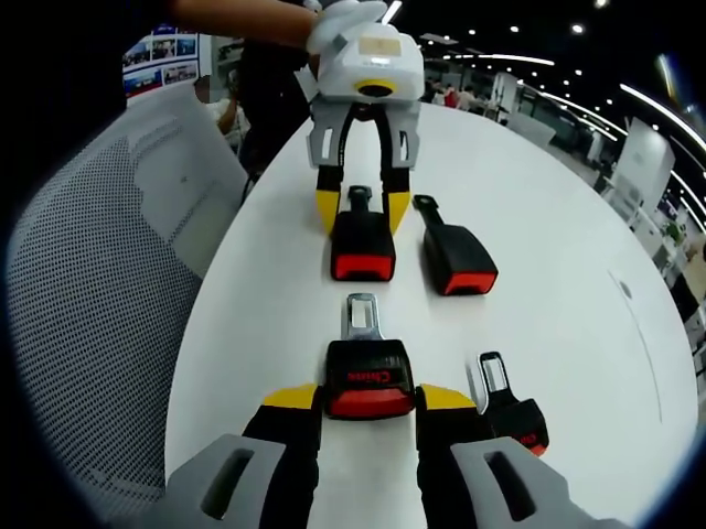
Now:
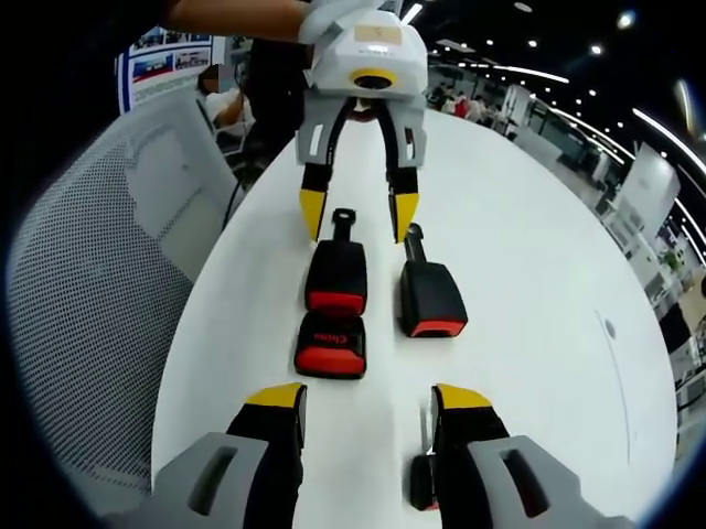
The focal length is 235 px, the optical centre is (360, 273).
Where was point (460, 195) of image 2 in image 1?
[465, 172]
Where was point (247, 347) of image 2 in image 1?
[272, 323]
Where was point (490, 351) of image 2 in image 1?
[521, 307]
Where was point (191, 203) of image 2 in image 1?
[200, 195]
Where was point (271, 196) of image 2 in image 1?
[281, 184]
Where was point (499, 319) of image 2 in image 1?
[523, 277]
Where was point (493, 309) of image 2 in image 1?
[516, 269]
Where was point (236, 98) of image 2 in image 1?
[228, 108]
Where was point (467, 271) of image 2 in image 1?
[485, 236]
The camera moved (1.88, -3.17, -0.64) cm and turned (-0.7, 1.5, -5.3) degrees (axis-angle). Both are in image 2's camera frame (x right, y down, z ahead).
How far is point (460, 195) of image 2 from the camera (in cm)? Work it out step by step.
Same point in image 1: (465, 172)
Lens distortion: too large to triangulate
Depth: about 38.8 cm
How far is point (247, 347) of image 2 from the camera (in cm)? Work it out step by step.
Same point in image 1: (272, 323)
Lens distortion: too large to triangulate
Depth: about 17.1 cm
